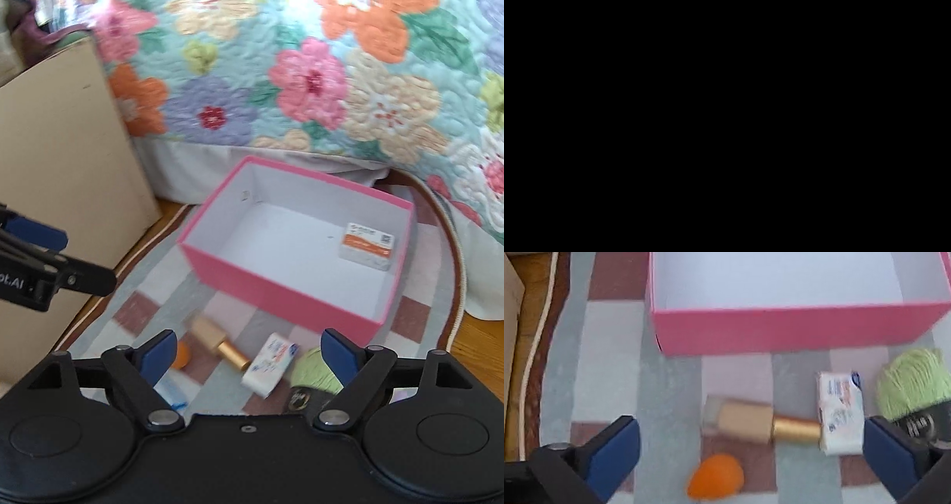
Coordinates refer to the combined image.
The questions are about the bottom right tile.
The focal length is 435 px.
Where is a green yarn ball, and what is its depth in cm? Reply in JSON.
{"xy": [917, 379], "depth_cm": 36.9}
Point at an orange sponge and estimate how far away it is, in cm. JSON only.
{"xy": [716, 476], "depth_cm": 35.6}
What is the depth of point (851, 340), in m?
0.43
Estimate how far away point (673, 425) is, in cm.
40.5
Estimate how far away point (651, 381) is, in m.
0.42
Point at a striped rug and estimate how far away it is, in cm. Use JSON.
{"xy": [603, 335], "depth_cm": 44.0}
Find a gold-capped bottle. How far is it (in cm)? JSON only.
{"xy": [761, 421], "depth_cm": 38.3}
